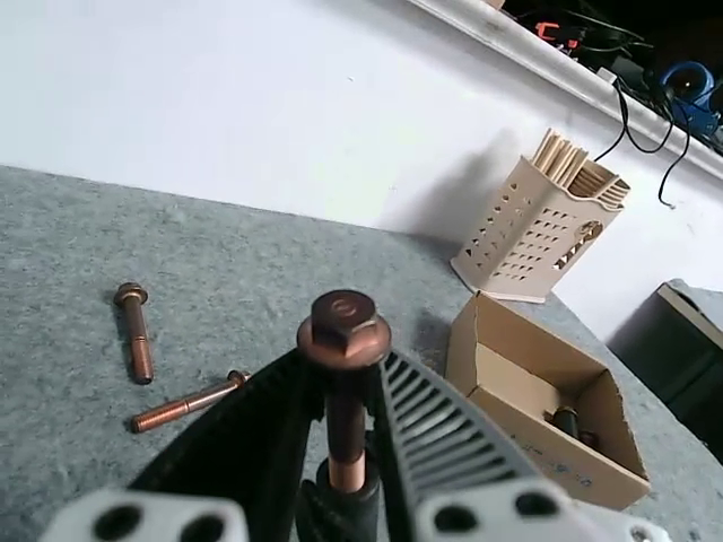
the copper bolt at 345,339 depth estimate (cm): 11.2
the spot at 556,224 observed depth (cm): 56.5
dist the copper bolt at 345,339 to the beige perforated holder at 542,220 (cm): 49.3
